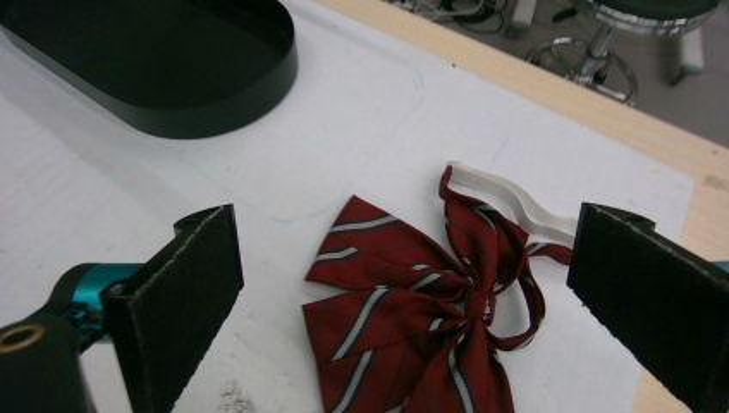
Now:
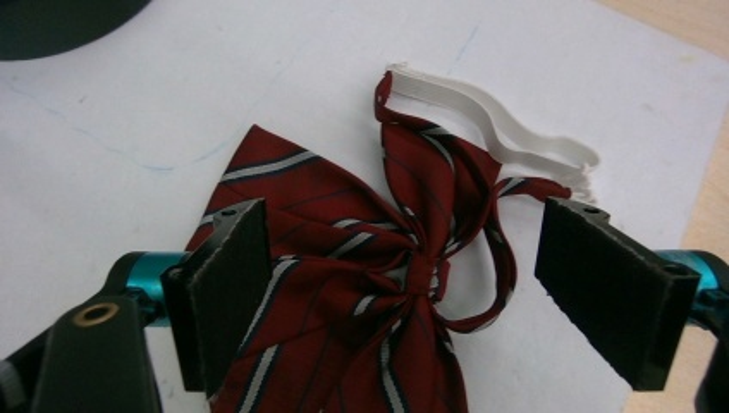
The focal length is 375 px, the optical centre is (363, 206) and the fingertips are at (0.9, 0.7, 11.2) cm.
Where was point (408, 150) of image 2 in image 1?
[464, 219]
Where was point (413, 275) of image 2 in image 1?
[471, 304]
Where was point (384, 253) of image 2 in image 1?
[449, 289]
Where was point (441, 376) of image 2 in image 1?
[493, 381]
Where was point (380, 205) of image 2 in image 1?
[445, 256]
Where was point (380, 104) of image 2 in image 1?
[445, 186]
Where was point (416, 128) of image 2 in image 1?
[470, 204]
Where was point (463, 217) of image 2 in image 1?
[503, 269]
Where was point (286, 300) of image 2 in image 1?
[378, 317]
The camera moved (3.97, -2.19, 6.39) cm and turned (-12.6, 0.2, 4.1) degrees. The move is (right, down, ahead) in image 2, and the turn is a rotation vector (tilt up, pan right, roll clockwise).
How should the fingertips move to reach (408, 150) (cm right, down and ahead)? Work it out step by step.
Match in image 1: (464, 219)
Lens distortion: small
Without the rotation = (464, 219) rotated by (12.6, -0.2, -4.1) degrees = (462, 128)
Shift in x = 462 − 408 = 54 px
Pixels from centre = 462 − 363 = 99 px
Depth = (focal length × move right − pixels from centre × move ahead) ÷ shift = (375 × 3.97 − 99 × 6.39) ÷ 54 = (1488.75 − 632.61) ÷ 54 = 856.14 ÷ 54 = 15.9 cm
Right of the camera = (x − centre x) × depth ÷ focal length = (408 − 363) × 15.9 ÷ 375 = 1.9 cm
Down from the camera = (y − centre y) × depth ÷ focal length = (150 − 206) × 15.9 ÷ 375 = -2.4 cm
From the fingertips = (right, down, depth) − fingertips = (1.9, -2.4, 15.9) − (0.9, 0.7, 11.2) = (1.0, -3.1, 4.7) cm
If I closed now, would that point be between the fingertips? no
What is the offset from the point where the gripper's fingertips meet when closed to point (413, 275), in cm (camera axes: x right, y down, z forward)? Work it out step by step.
Match in image 1: (471, 304)
Lens distortion: small
Without the rotation = (471, 304) rotated by (12.6, -0.2, -4.1) degrees = (470, 212)
Shift in y = 212 − 275 = -63 px
Pixels from centre = 212 − 206 = 6 px
Depth = (focal length × move down − pixels from centre × move ahead) ÷ shift = (375 × (-2.19) − 6 × 6.39) ÷ (-63) = (-821.25 − 38.34) ÷ (-63) = -859.59 ÷ (-63) = 13.6 cm
Right of the camera = (x − centre x) × depth ÷ focal length = (413 − 363) × 13.6 ÷ 375 = 1.8 cm
Down from the camera = (y − centre y) × depth ÷ focal length = (275 − 206) × 13.6 ÷ 375 = 2.5 cm
From the fingertips = (right, down, depth) − fingertips = (1.8, 2.5, 13.6) − (0.9, 0.7, 11.2) = (0.9, 1.8, 2.4) cm
If I closed now, would that point be between the fingertips? no
